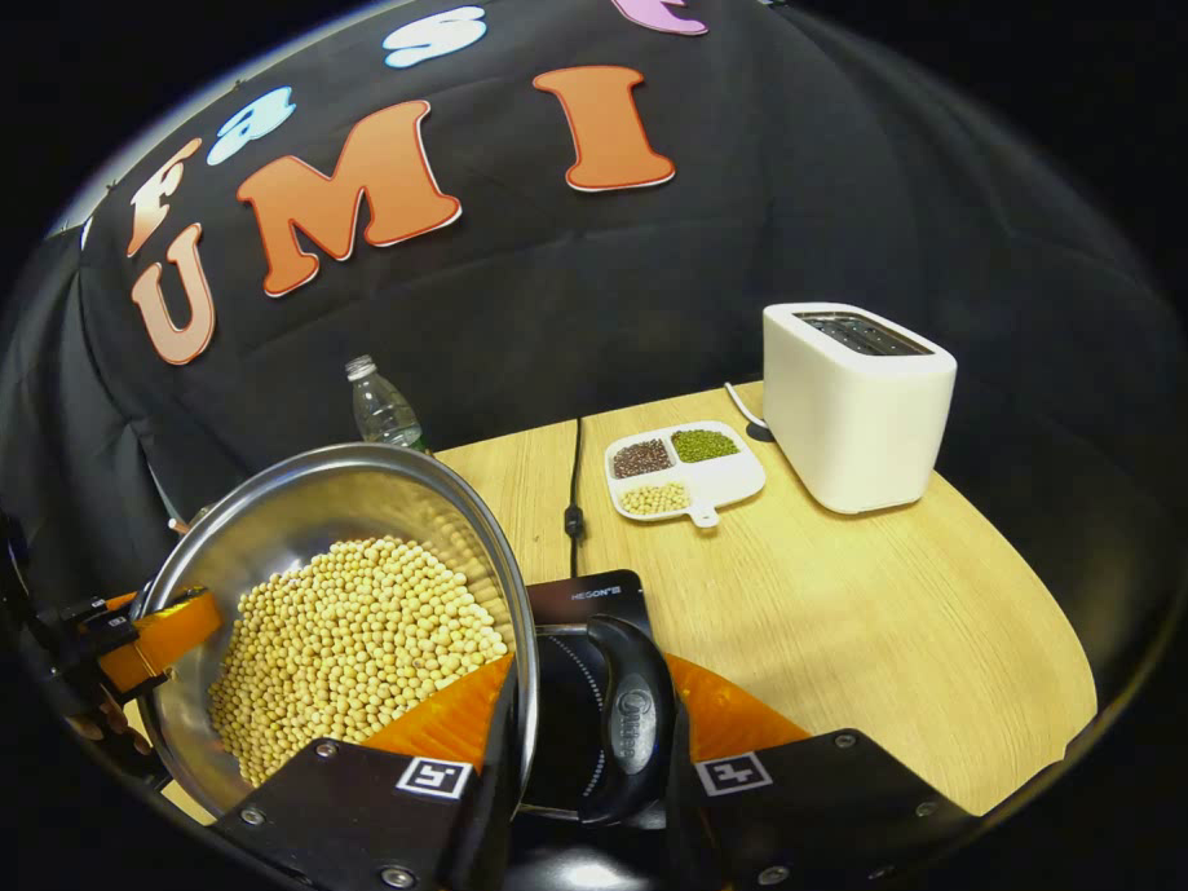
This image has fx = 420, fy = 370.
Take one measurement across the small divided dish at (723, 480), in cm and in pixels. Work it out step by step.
Physical size ≈ 15.3 cm
Opposite edges: (608, 491), (760, 464)
Size in the image = √((760 - 608)² + (491 - 464)²) = 154 px
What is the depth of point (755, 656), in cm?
22.9
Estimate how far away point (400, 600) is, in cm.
19.7
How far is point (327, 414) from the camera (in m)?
0.652
